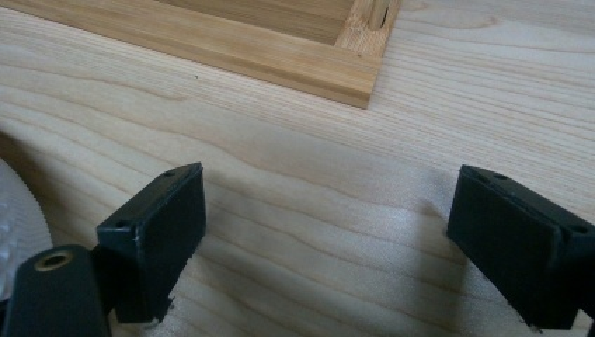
Operator: I want to know how far the spot at column 226, row 190 is from the camera. [cm] Roughly is fine. Tell me briefly.
Robot: About 11 centimeters from the camera.
Operator: Report the depth value at the spot at column 315, row 113. [cm] Roughly is fine. Tell me briefly.
Robot: Close to 12 centimeters.
Operator: Checking: how far is the spot at column 338, row 143 from my camera right now? [cm] Roughly is fine. Tell me briefly.
Robot: 12 centimeters, roughly.
Operator: Nearer to camera: the spot at column 315, row 221, or the spot at column 533, row 66? Answer in a sentence.
Robot: The spot at column 315, row 221 is closer.
Operator: What is the distance between the camera and the spot at column 455, row 25? [cm] Roughly is fine. Tell me briefly.
Robot: Looks like 14 centimeters.
Operator: Estimate the distance that separates the spot at column 438, row 208 and the spot at column 455, row 25. [cm] Roughly is fine. Tell me briefly.
Robot: Estimated: 10 centimeters.
Operator: How far is the spot at column 438, row 208 from where the picture was taken? [cm] Roughly is fine. Tell me briefly.
Robot: About 10 centimeters from the camera.
